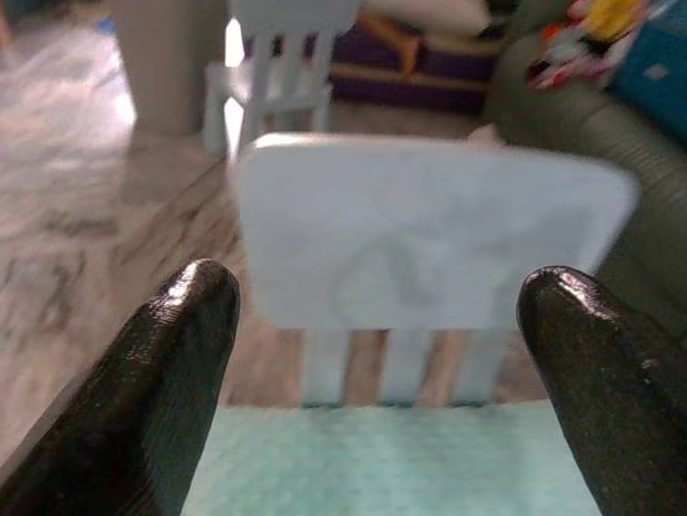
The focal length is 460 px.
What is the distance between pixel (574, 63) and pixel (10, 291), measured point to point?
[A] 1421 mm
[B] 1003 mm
A
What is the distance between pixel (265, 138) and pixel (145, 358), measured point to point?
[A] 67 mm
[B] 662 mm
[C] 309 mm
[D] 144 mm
C
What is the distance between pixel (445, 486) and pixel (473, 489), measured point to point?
26 mm
